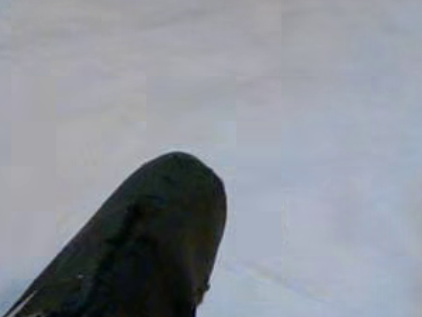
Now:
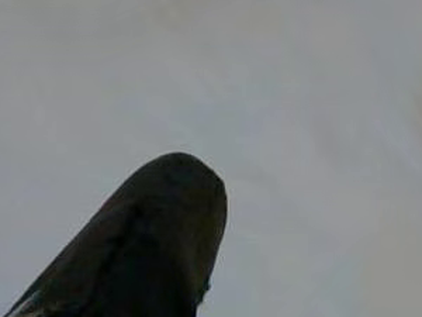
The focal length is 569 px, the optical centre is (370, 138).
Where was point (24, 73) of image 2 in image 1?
[117, 143]
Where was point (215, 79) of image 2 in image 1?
[259, 164]
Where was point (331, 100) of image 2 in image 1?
[349, 195]
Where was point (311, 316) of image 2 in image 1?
out of view
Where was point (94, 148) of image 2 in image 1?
hidden
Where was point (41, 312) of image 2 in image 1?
on the gripper
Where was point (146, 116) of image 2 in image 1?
hidden
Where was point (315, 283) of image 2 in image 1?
out of view
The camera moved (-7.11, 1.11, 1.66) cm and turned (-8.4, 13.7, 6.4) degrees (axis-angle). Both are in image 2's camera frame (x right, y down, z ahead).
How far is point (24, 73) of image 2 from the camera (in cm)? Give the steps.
In image 1: (117, 143)
Lens distortion: small
Without the rotation = (117, 143) rotated by (8.4, -13.7, -6.4) degrees = (-74, 94)
Shift in x = -74 - 24 = -98 px
Pixels from centre = -74 - 370 = -444 px
Depth = (focal length * move right - pixels from centre * move ahead) / shift = (569 * (-7.11) - (-444) * 1.66) / (-98) = (-4045.59 - (-737.04)) / (-98) = -3308.55 / (-98) = 33.8 cm
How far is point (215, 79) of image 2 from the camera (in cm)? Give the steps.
In image 1: (259, 164)
Lens distortion: small
Without the rotation = (259, 164) rotated by (8.4, -13.7, -6.4) degrees = (107, 100)
Shift in x = 107 - 215 = -108 px
Pixels from centre = 107 - 370 = -263 px
Depth = (focal length * move right - pixels from centre * move ahead) / shift = (569 * (-7.11) - (-263) * 1.66) / (-108) = (-4045.59 - (-436.58)) / (-108) = -3609.01 / (-108) = 33.4 cm
